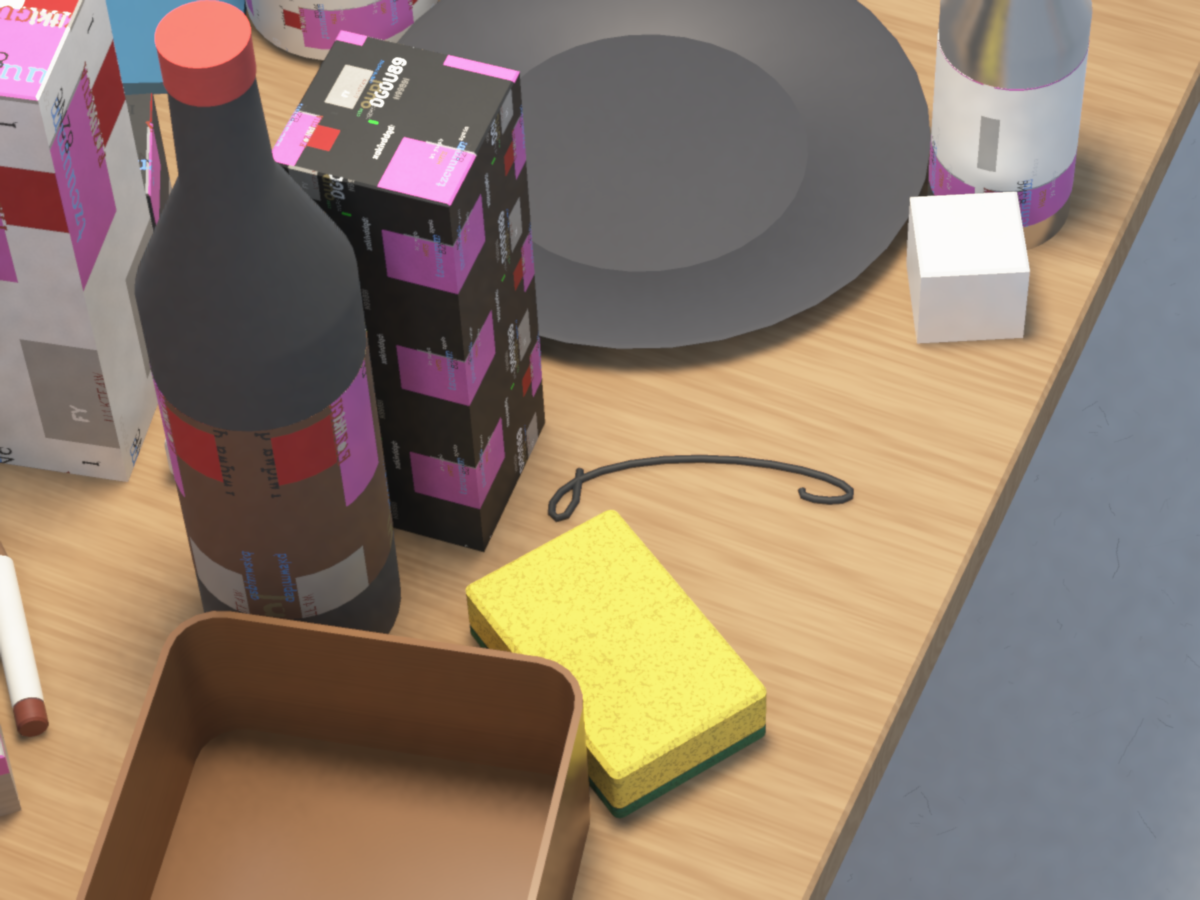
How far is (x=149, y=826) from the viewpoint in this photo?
1164mm

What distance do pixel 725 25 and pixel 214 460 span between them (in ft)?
1.323

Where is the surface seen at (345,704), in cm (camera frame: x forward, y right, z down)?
(119.6, -9.3, 9.3)

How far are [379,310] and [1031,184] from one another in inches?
11.90

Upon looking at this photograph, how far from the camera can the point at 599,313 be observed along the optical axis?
1333mm

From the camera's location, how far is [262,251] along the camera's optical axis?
3.536 ft

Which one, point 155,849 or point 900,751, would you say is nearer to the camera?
point 155,849

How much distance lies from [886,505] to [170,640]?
294 millimetres

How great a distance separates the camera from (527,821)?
119.4cm

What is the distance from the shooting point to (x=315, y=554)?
46.54 inches

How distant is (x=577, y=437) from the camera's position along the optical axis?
1309 millimetres

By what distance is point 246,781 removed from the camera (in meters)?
1.209

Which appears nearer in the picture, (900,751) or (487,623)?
(487,623)

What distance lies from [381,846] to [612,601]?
4.93 inches

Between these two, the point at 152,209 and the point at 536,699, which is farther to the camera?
the point at 152,209

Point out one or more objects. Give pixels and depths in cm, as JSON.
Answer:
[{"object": "bottle", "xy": [261, 356], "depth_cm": 109.4}, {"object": "sponge", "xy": [624, 658], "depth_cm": 120.5}]

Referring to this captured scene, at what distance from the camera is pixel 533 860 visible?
1.183m

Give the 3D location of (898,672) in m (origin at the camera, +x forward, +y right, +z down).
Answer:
(1.233, 0.112, 0.084)
